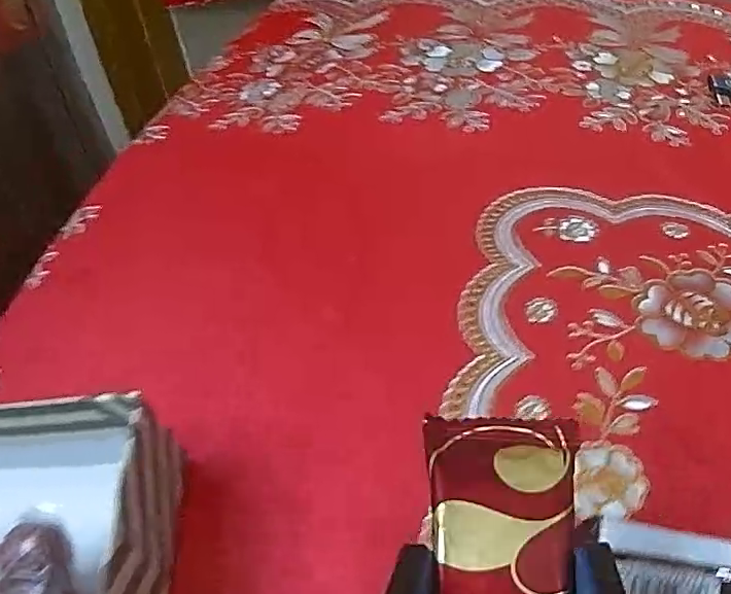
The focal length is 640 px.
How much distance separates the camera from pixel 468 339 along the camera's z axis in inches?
8.64

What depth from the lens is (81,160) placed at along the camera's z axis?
60.2cm

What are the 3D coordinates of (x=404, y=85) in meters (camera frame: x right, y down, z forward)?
(0.018, -0.122, 0.352)

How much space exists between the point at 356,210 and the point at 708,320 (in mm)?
154

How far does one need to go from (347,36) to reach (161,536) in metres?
0.350

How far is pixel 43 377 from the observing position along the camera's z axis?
9.69 inches

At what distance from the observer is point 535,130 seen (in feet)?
0.995

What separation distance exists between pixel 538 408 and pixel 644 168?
0.475ft

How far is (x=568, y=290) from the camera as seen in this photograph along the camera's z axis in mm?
228

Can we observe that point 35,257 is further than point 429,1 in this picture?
Yes

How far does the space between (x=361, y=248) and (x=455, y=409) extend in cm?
8.8

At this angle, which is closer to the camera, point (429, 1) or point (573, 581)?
point (573, 581)

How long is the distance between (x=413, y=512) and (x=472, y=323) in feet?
0.244

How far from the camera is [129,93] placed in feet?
1.941

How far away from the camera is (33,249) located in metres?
0.543

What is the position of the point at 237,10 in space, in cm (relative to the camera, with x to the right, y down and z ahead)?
(-13.9, -28.7, 58.1)

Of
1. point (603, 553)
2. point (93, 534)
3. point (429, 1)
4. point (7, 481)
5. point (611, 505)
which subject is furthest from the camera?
point (429, 1)

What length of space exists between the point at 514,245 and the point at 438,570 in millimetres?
164

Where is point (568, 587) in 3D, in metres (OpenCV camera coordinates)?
(0.036, 0.053, 0.102)

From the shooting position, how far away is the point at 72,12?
50.6 centimetres

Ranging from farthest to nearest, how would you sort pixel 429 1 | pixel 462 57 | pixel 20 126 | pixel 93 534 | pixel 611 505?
1. pixel 20 126
2. pixel 429 1
3. pixel 462 57
4. pixel 93 534
5. pixel 611 505

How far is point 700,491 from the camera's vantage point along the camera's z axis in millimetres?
165

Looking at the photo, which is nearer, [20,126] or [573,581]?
[573,581]
